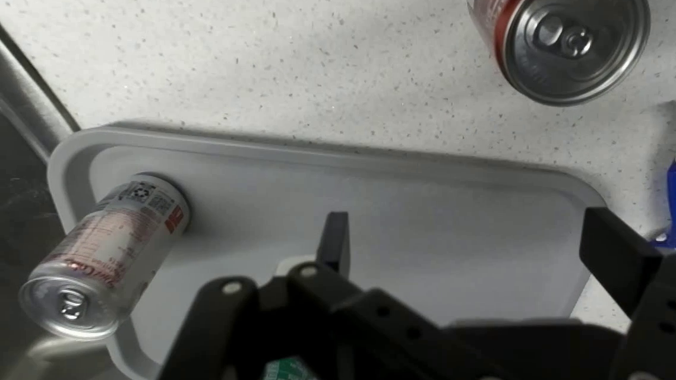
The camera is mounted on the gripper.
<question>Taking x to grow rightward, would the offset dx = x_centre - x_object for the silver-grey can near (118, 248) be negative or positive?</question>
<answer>Positive.</answer>
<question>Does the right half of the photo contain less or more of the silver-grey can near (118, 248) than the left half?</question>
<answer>Less.</answer>
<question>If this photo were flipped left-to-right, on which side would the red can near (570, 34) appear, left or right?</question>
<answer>Left.</answer>
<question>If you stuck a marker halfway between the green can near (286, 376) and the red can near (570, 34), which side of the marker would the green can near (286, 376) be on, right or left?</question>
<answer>Left.</answer>
